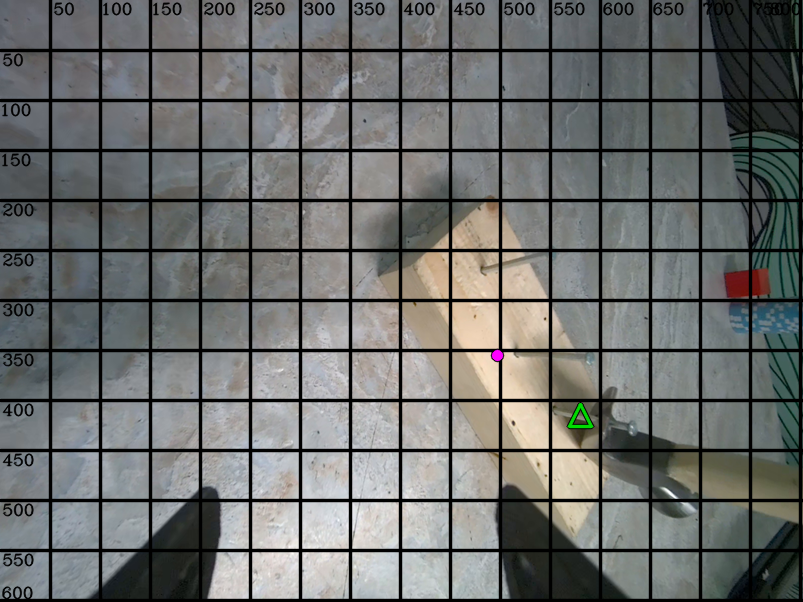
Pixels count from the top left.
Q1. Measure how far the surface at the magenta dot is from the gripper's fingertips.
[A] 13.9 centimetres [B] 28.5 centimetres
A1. A

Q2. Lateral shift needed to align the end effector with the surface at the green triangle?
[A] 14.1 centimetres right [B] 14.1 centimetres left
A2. A

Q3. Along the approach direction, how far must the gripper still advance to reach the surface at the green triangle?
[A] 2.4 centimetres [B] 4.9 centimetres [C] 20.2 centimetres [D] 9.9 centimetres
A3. D

